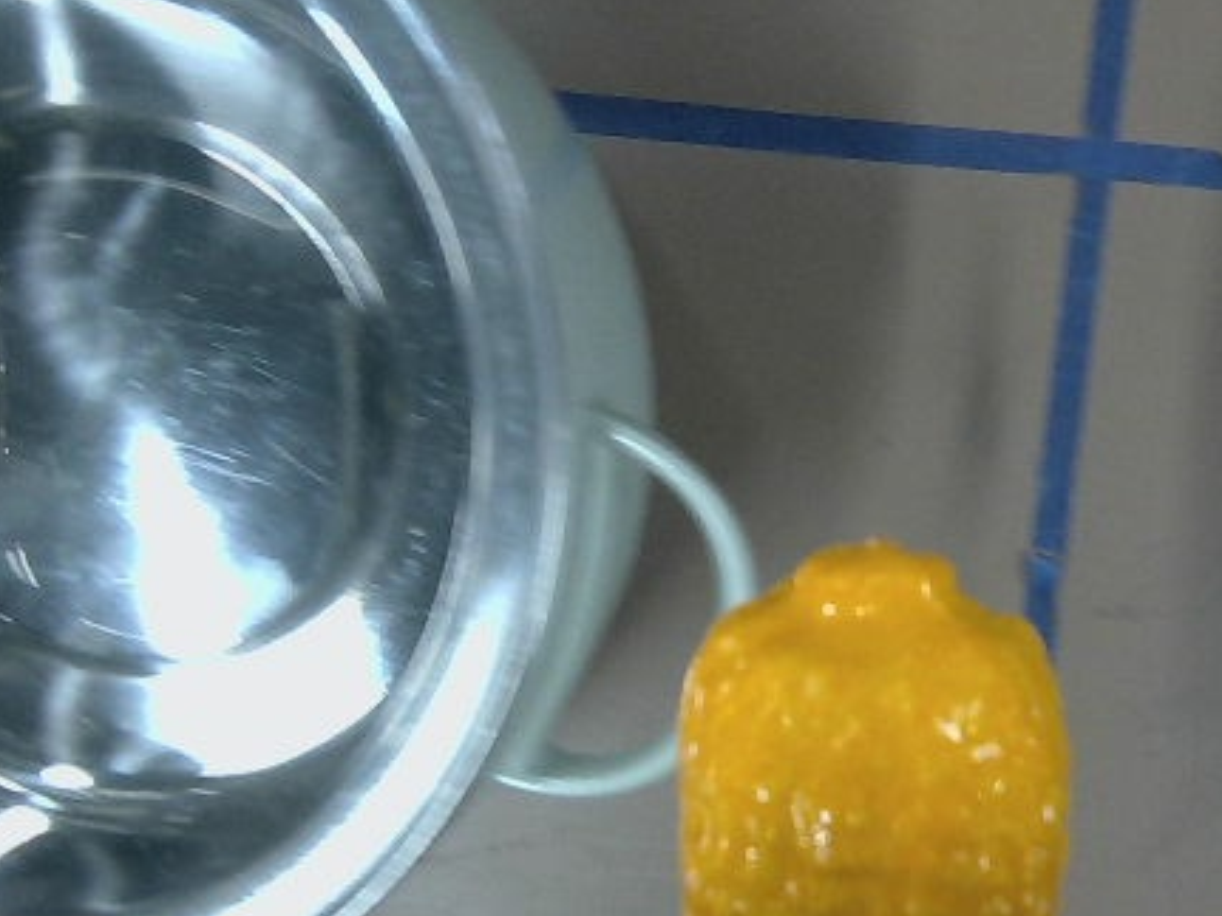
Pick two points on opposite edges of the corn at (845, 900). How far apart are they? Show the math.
True size ≈ 4.0 cm
Edges: (684, 900), (1058, 900)
Apparent size = 1058 − 684 = 374 px
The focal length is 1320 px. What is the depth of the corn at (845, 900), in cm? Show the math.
Depth = focal length × true size / apparent size = 1320 × 4.0 / 374 = 14.1 cm
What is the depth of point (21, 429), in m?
0.312
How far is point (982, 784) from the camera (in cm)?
13.7
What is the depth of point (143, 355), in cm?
31.0
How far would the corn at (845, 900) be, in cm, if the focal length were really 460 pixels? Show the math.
Depth = focal length × true size / apparent size = 460 × 4.0 / 374 = 4.9 cm
